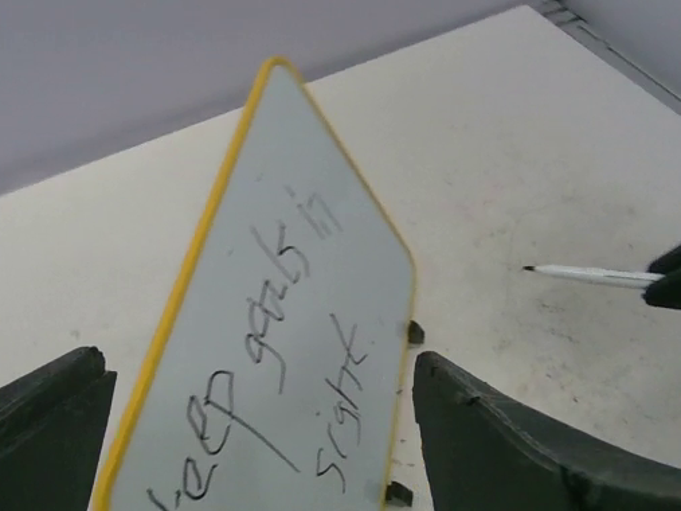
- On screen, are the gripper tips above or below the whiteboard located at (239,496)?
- In the image, the gripper tips are above the whiteboard located at (239,496).
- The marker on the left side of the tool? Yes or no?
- No
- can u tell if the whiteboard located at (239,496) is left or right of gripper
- Left, I think.
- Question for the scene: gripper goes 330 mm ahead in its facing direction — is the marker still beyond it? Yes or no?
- No
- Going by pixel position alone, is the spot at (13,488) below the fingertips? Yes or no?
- Yes.
